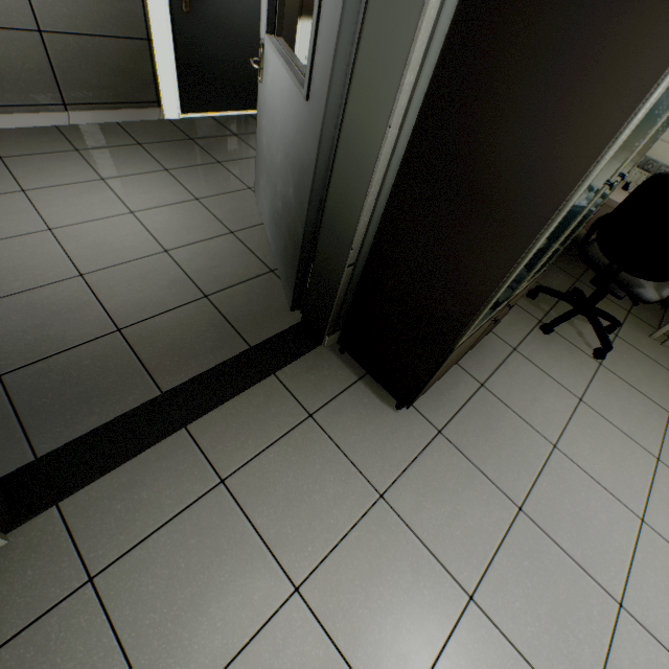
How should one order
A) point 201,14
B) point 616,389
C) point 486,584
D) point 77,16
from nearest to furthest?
point 486,584
point 616,389
point 77,16
point 201,14

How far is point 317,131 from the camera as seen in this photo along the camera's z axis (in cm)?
136

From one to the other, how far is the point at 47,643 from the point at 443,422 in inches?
69.4

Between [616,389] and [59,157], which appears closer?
[616,389]

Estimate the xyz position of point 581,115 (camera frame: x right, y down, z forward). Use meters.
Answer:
(0.59, -0.52, 0.80)

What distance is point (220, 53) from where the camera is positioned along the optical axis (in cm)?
346

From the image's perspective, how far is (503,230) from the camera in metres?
1.03

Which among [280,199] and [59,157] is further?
[59,157]

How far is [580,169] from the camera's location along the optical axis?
0.84 meters

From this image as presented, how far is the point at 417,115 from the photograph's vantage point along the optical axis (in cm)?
107

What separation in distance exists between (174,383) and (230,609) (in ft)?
3.20

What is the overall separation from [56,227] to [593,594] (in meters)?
3.52

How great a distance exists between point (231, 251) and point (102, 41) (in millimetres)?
2289

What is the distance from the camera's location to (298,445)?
62.8 inches

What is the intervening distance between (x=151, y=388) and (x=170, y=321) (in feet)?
1.42

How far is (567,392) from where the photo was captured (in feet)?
7.27

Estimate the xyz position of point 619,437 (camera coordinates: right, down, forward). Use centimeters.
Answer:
(176, 64, 206)

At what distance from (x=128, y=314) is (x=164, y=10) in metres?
2.97

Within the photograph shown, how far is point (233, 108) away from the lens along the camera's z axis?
3.92 m

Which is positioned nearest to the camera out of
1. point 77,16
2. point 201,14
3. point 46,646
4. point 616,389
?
point 46,646

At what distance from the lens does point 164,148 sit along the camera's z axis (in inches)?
122

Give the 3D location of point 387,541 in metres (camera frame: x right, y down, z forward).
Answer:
(0.22, 0.88, 1.41)

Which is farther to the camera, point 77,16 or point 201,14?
point 201,14
